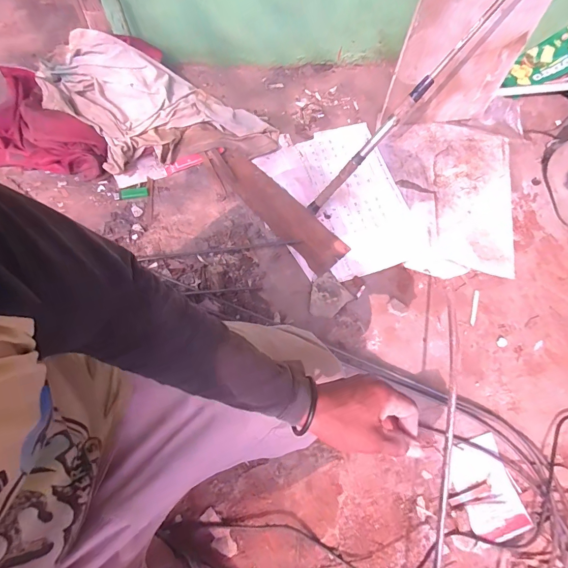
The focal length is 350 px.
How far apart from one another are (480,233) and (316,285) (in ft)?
1.45

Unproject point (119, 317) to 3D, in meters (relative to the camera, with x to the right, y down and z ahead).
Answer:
(-0.149, 0.029, 0.318)

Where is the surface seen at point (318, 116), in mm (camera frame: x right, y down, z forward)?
(95, -467, 950)

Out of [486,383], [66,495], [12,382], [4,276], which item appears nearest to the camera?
[4,276]

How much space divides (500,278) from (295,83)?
749mm

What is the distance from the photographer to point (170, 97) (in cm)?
84.8

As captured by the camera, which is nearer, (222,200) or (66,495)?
(66,495)

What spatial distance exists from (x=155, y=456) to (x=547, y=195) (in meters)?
1.07

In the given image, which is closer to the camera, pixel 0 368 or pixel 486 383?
pixel 0 368

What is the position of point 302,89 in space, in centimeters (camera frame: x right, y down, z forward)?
(5.2, -56.1, 97.5)

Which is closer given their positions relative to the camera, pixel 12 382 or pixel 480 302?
pixel 12 382

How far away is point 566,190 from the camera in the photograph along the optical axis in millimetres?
876

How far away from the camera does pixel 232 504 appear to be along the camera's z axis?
2.261ft

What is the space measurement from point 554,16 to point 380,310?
2.939 feet

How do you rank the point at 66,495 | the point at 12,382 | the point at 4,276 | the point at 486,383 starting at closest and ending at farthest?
the point at 4,276 < the point at 12,382 < the point at 66,495 < the point at 486,383

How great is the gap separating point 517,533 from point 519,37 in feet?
3.36

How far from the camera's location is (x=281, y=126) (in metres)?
0.92

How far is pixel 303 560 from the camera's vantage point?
67.6 cm

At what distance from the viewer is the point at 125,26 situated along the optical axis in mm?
770

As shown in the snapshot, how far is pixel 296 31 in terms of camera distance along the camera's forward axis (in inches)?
34.34

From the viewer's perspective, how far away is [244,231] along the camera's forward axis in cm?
84.0

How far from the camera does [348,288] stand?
82.7 cm

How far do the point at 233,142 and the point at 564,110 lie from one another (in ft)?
3.11
